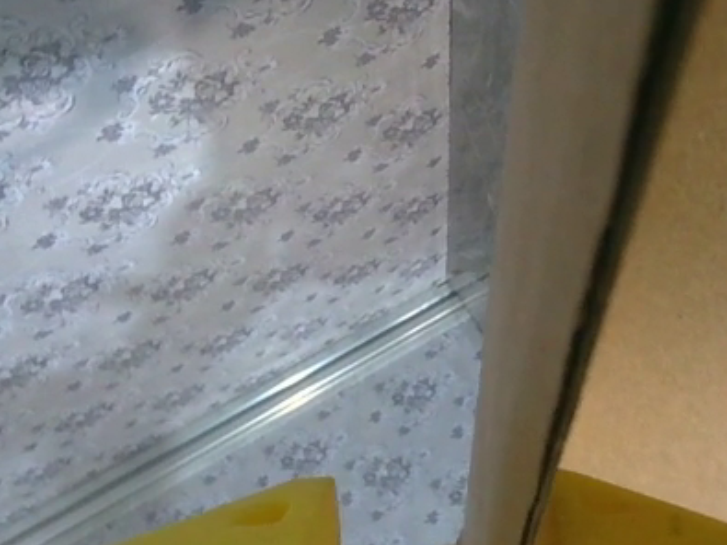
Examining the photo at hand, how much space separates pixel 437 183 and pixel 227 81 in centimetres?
24.7

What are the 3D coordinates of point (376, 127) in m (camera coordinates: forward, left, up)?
(0.494, -0.009, 0.100)

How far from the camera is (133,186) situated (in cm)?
42.8

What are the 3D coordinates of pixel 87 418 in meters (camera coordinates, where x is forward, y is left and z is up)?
(0.633, 0.231, -0.123)

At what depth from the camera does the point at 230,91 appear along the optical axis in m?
0.402

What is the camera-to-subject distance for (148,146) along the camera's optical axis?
40.7cm

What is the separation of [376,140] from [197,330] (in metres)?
0.222

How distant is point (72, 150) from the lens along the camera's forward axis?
384 millimetres

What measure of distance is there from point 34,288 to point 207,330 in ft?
0.565

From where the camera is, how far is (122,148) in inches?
15.73

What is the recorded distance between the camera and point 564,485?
0.085m

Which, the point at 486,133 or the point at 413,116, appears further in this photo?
the point at 413,116

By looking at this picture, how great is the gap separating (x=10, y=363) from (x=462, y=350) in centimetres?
44.1

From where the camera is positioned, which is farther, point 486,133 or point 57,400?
point 57,400

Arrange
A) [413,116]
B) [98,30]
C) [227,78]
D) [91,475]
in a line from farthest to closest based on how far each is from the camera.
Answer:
[91,475] → [413,116] → [227,78] → [98,30]

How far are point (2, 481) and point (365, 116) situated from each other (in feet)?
1.472

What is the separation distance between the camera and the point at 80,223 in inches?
17.00

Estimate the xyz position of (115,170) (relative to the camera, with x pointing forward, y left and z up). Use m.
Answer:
(0.410, 0.137, 0.057)

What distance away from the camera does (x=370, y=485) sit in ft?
2.403

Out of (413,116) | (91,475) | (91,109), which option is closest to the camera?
(91,109)

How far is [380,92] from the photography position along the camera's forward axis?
0.465 meters

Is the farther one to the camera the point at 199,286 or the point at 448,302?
the point at 448,302

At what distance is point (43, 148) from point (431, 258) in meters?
0.416
